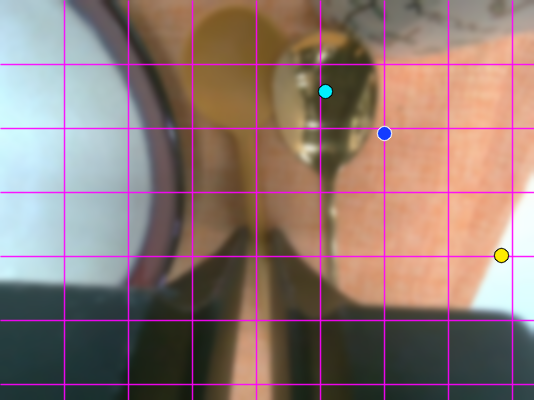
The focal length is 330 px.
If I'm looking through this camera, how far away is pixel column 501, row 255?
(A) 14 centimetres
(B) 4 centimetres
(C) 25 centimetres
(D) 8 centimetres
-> (A) 14 centimetres
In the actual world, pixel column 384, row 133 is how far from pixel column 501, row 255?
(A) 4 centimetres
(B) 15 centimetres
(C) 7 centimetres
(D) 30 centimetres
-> (C) 7 centimetres
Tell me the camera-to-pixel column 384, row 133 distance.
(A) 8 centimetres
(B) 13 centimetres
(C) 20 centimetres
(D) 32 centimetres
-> (B) 13 centimetres
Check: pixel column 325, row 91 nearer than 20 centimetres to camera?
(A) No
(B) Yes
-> (B) Yes
